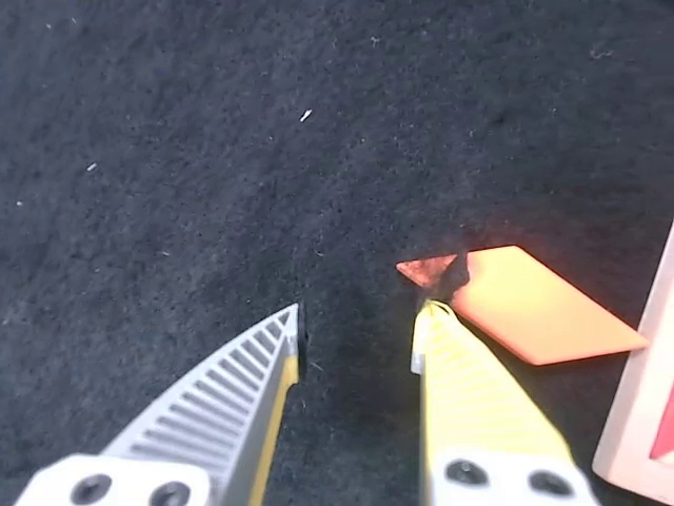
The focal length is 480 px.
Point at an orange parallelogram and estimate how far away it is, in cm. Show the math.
Position in the image: (533, 305)
Edge pixels: (517, 355), (569, 283)
Size in pixels = sqrt((569 - 517)^2 + (355 - 283)^2) = 89 px
Physical size ≈ 2.6 cm
Distance = focal length * physical size / size in pixels = 480 * 2.6 / 89 = 14.0 cm
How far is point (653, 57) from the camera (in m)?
0.146
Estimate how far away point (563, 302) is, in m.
0.140
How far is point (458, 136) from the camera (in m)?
0.144
